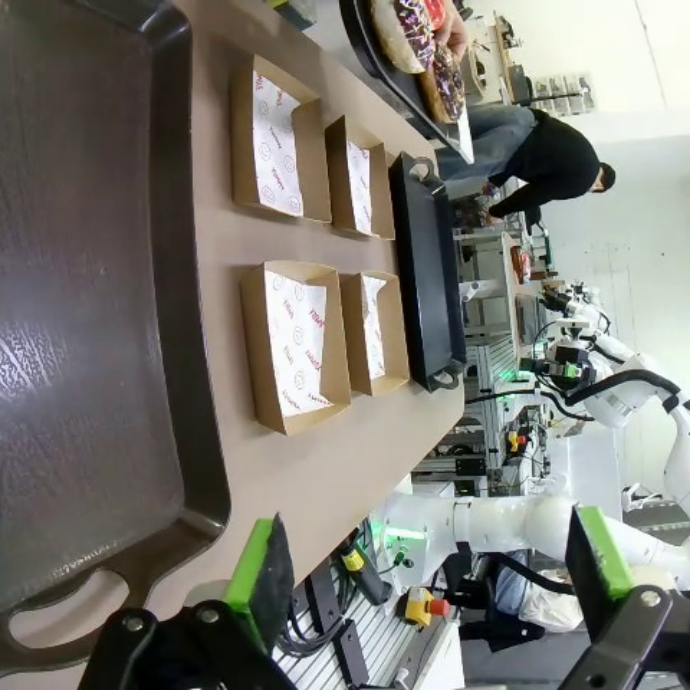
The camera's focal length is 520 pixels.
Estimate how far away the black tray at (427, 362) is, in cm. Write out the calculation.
Real size ≈ 41.7 cm
Opposite edges: (415, 158), (440, 387)
Apparent size = sqrt((440 - 415)^2 + (387 - 158)^2) = 230 px
Depth = focal length * real size / apparent size = 520 * 41.7 / 230 = 94.3 cm
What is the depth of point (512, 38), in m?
4.310
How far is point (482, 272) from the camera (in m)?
2.958
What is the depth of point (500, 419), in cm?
250.0
